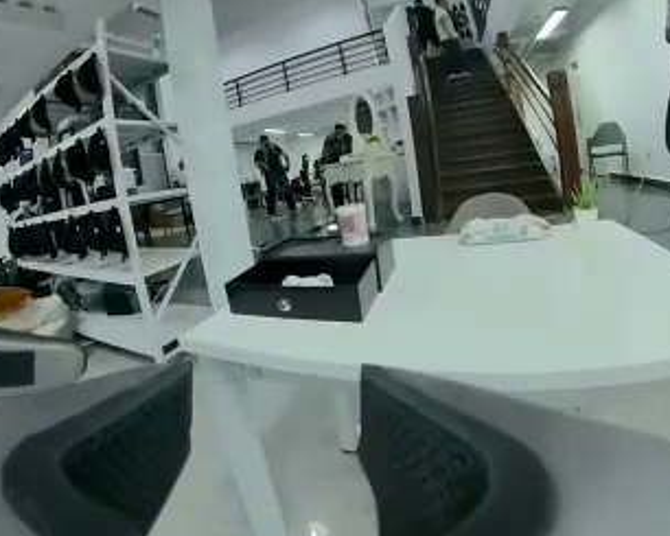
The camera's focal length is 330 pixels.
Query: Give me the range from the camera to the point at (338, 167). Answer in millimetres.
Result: 3786 mm
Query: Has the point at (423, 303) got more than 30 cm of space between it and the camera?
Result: yes
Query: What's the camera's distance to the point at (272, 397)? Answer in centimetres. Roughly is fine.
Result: 159 cm
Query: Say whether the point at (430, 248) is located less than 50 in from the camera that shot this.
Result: yes
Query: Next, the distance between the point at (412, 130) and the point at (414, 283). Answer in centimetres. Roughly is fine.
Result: 294 cm
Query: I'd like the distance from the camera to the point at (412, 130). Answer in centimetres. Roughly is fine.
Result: 313 cm
